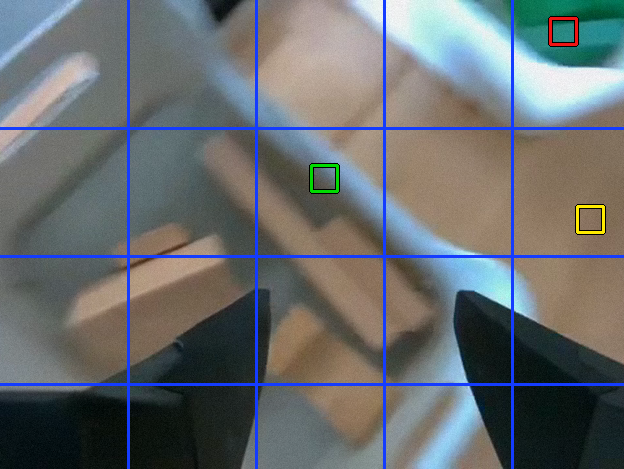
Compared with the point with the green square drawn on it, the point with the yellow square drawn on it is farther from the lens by 1.4 in.
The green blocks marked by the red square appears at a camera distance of 8.9 in.
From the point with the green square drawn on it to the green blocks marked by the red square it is 6.4 in.
